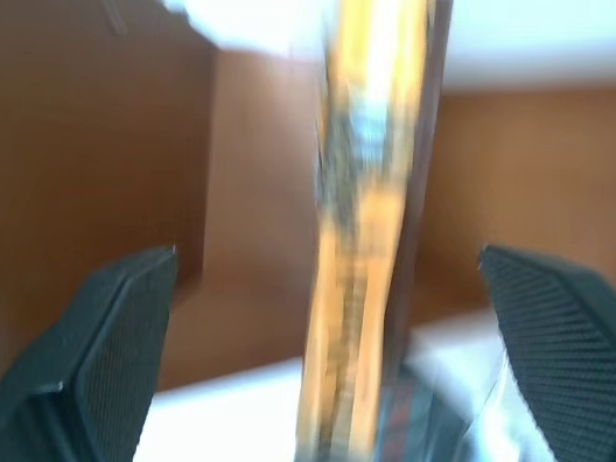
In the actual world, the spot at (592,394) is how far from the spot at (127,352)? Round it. 3 in.
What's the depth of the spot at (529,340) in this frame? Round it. 4 in.
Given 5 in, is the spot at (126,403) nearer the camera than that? Yes.
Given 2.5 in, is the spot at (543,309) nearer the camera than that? No.
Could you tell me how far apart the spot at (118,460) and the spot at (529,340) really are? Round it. 3 in.
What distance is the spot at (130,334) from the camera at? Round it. 3 in.
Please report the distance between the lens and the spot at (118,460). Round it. 3 in.
